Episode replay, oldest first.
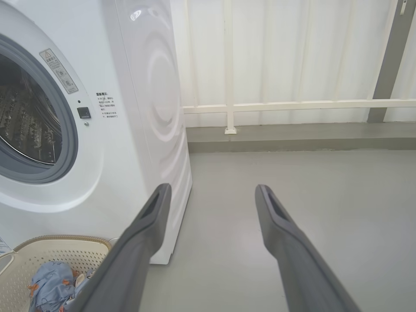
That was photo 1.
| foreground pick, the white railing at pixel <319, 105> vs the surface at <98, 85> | surface at <98, 85> |
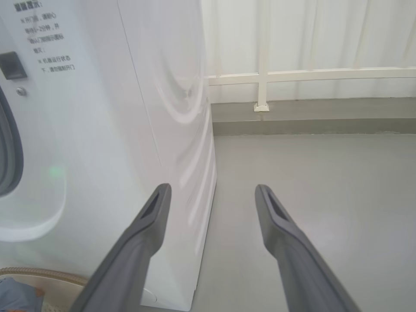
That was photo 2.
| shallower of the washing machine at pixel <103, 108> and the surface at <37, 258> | washing machine at pixel <103, 108> |
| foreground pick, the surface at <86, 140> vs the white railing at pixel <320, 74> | surface at <86, 140> |
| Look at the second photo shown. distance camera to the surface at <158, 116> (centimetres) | 23.9 |
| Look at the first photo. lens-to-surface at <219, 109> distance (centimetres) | 117.6 |
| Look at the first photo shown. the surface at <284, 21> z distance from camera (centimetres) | 100.2 |
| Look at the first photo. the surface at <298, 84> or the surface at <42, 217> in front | surface at <42, 217> |
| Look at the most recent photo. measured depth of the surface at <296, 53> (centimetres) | 88.9 |
